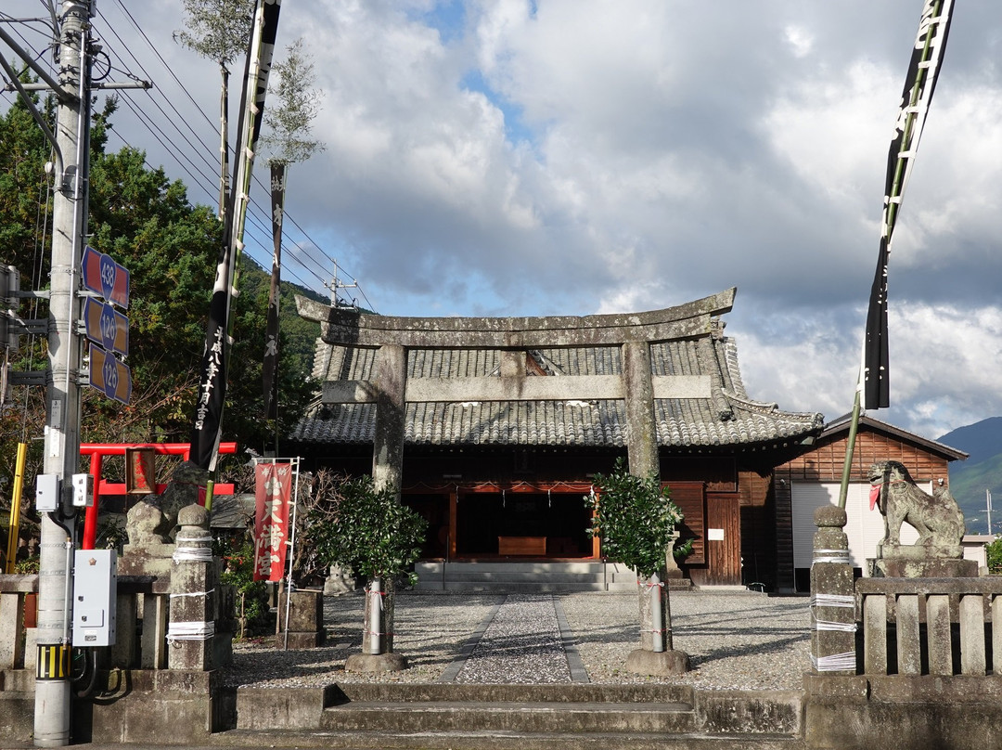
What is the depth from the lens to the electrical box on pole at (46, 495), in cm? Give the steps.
Opposite edges: (48, 473), (48, 513)
True size parallel to the image plane ≈ 32.5 cm
Apparent size = 513 − 473 = 40 px
Focal length ≈ 900 px
Distance from the camera = focal length × true size / apparent size = 900 × 32.5 / 40 = 731.2 cm
